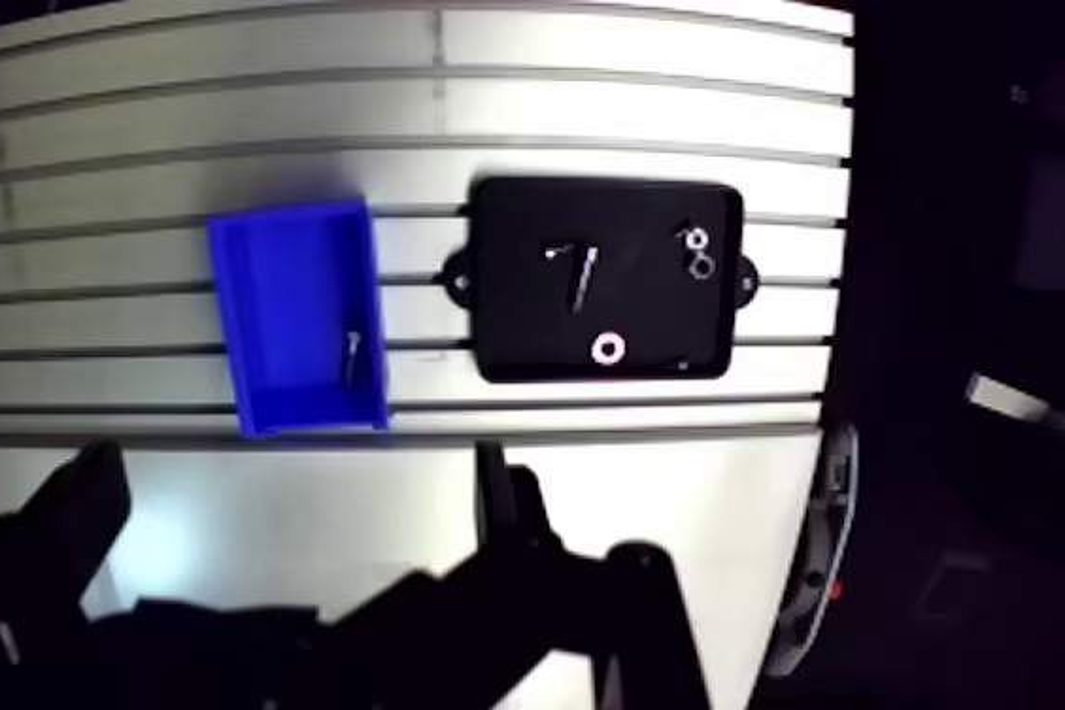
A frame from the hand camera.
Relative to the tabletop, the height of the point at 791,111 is 0.000 metres.
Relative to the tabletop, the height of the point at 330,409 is 0.025 metres.
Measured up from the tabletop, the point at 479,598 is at 0.430 metres.
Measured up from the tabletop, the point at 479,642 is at 0.434 metres.
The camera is 0.518 metres above the tabletop.
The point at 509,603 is 0.426 metres above the tabletop.
